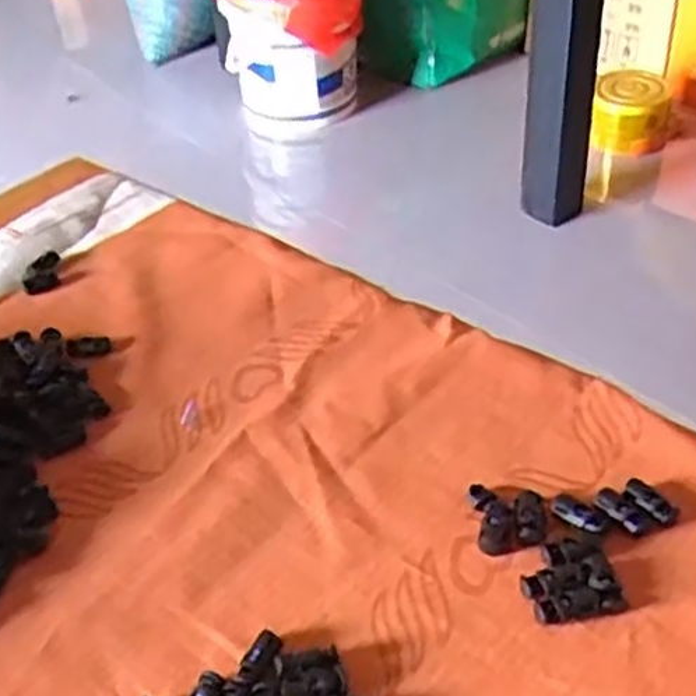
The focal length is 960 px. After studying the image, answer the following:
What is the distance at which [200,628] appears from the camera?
17.18 inches

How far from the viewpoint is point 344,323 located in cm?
59.7

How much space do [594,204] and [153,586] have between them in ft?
4.86

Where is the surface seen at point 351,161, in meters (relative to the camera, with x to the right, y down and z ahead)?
(0.006, -0.358, 1.849)

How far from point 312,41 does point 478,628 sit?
1.50 metres

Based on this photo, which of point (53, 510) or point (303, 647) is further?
point (53, 510)

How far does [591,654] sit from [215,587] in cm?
17.2

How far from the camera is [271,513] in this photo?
483 mm

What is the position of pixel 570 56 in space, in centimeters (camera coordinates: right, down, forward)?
(30.4, -39.9, 133.1)

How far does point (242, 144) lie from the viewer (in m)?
1.86

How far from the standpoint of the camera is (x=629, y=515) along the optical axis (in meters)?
0.46

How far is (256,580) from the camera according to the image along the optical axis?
1.483 feet

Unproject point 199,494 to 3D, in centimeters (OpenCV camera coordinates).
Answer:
(-7.7, 7.6, 49.4)

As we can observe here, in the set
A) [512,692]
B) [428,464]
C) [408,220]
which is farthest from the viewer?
[408,220]

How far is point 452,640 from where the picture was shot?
1.382 ft

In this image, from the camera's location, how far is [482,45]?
77.49 inches

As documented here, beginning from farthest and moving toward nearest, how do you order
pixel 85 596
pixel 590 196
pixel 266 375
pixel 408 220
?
pixel 408 220 → pixel 590 196 → pixel 266 375 → pixel 85 596

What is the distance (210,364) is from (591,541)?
0.25m

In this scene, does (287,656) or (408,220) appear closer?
(287,656)

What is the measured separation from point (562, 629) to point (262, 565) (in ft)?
0.46

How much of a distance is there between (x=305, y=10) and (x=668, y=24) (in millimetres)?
676

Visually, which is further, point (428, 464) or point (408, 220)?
point (408, 220)

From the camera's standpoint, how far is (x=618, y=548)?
17.88 inches
